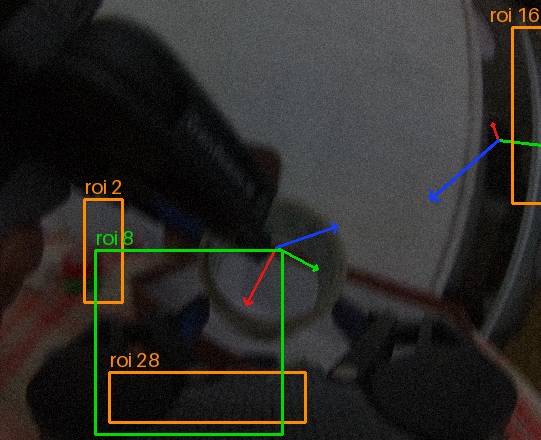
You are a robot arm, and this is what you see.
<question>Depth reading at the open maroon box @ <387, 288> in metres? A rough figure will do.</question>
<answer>0.24 m.</answer>
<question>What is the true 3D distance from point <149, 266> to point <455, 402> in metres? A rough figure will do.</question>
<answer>0.41 m.</answer>
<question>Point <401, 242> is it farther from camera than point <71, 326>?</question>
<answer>Yep.</answer>
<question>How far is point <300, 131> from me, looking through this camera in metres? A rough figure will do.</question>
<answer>0.43 m.</answer>
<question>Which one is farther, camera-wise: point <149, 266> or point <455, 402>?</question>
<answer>Point <149, 266>.</answer>
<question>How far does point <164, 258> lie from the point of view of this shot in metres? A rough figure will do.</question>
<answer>0.41 m.</answer>
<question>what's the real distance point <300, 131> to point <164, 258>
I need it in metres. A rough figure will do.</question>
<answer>0.33 m.</answer>
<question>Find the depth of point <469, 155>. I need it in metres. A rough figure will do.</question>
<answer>0.46 m.</answer>
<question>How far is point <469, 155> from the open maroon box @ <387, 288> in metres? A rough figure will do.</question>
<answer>0.50 m.</answer>
